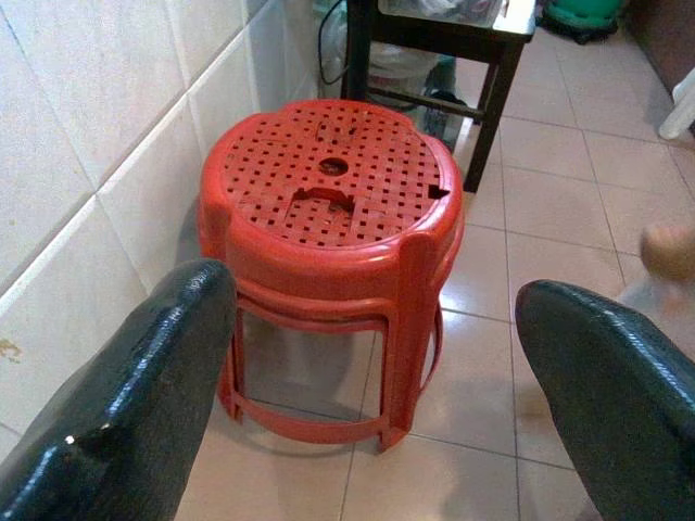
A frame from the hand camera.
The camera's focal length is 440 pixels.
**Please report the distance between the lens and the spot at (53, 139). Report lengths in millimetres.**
348 mm

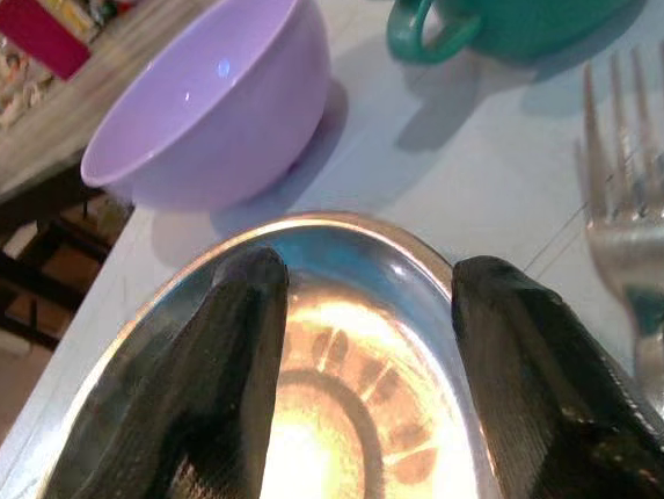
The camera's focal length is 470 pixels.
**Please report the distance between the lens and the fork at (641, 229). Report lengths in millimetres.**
121 mm

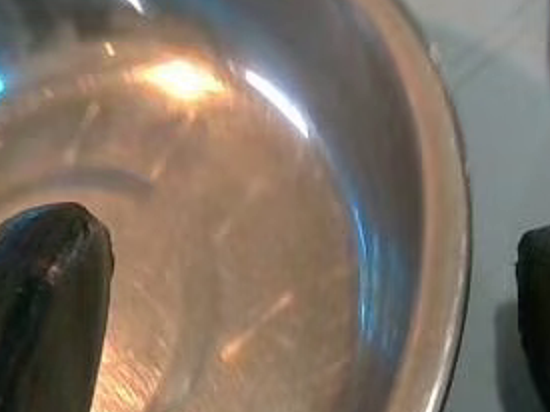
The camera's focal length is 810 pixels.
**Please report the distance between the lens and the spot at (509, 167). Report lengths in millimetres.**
124 mm

